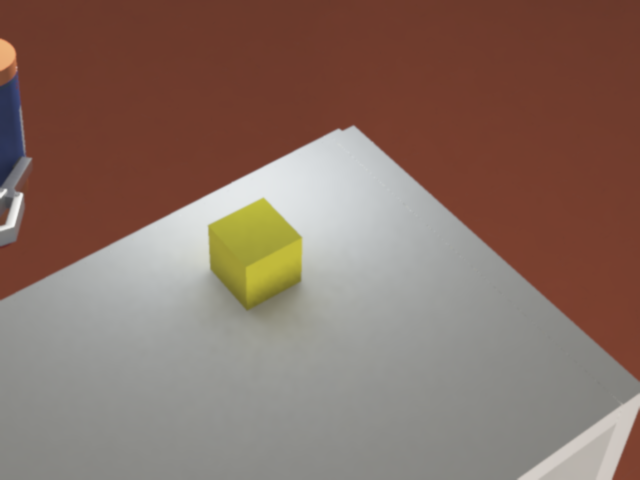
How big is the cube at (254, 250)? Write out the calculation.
Real span ≈ 5.1 cm
Opposite edges: (234, 212), (278, 293)
Apparent span = √((278 − 234)² + (293 − 212)²) = 92 px
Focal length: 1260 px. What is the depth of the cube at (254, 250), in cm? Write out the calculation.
Distance from the camera = focal length × real span / apparent span = 1260 × 5.1 / 92 = 69.8 cm
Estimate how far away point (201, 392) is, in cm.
64.3
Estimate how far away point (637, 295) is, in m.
2.394
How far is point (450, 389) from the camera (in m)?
0.649
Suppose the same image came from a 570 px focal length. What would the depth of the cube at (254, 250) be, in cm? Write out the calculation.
Distance from the camera = focal length × real span / apparent span = 570 × 5.1 / 92 = 31.6 cm
